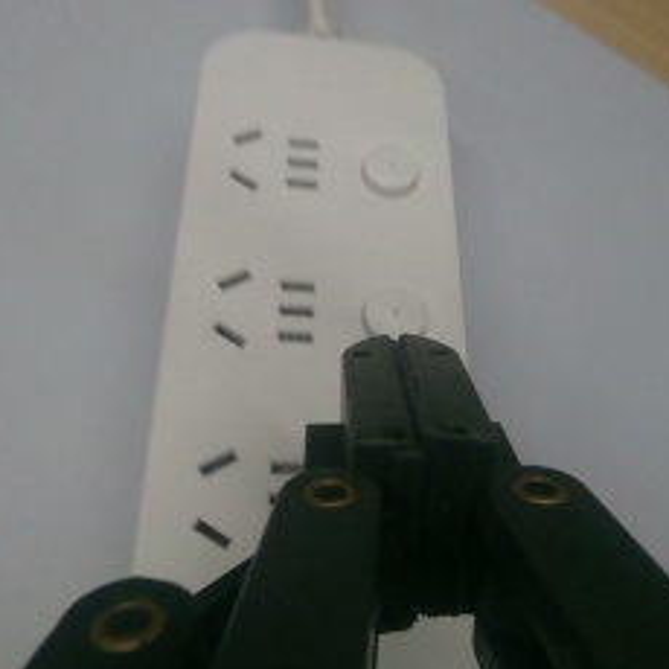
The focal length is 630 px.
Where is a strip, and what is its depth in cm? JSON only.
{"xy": [292, 231], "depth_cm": 14.9}
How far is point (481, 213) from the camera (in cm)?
20.0
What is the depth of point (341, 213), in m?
0.15
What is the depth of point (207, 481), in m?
0.12
